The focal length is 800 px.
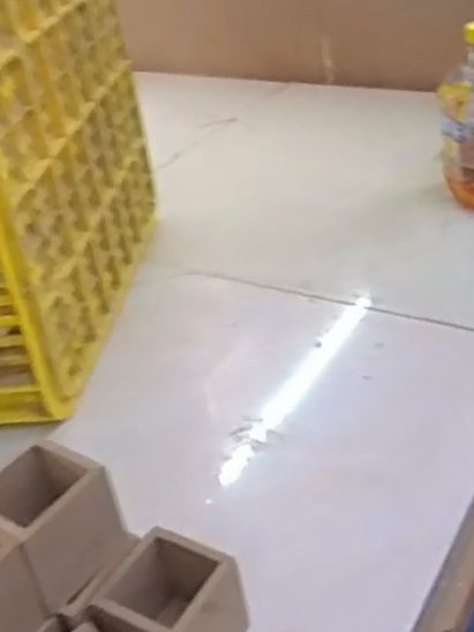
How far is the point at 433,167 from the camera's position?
98.7 cm

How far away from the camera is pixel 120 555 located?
0.49m

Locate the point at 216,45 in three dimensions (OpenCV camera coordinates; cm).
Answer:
(-3.9, -49.4, 144.1)

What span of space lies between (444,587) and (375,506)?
0.08 meters

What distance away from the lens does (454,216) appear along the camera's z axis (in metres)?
0.88

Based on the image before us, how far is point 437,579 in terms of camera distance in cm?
51.3

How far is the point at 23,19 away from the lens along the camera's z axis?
0.63 m

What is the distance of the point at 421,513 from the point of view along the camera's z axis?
0.56 metres

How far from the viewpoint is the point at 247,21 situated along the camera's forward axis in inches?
54.79

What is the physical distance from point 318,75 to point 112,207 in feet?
2.26

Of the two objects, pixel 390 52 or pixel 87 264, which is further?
pixel 390 52

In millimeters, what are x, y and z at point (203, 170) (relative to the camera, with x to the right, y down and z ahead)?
(-48, -209, 1141)

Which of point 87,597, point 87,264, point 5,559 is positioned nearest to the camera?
point 5,559

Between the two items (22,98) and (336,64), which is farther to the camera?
(336,64)

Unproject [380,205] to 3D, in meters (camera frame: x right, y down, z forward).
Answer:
(0.177, -0.137, 0.982)

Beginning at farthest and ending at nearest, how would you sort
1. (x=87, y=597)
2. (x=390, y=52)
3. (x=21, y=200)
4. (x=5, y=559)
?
(x=390, y=52) → (x=21, y=200) → (x=87, y=597) → (x=5, y=559)

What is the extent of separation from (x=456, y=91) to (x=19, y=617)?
67.9 cm

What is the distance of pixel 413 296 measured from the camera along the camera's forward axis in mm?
793

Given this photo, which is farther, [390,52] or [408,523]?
[390,52]

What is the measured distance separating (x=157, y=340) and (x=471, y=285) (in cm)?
31.3

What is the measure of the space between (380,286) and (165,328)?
8.59 inches

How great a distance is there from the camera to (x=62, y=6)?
27.85 inches

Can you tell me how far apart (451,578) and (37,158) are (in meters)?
0.44
